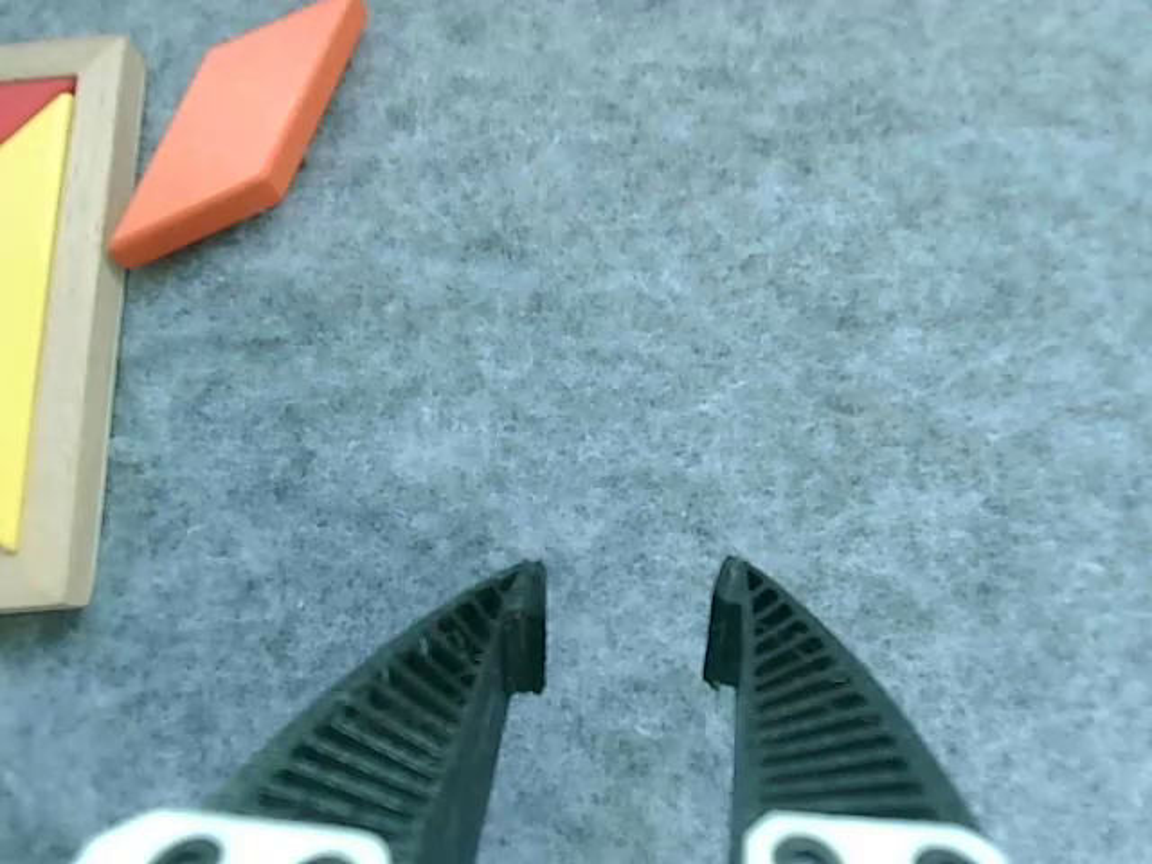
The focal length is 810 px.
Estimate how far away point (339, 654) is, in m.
0.145
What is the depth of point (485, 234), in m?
0.166
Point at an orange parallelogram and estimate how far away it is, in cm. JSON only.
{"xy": [243, 123], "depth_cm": 16.5}
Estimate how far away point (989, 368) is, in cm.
15.2
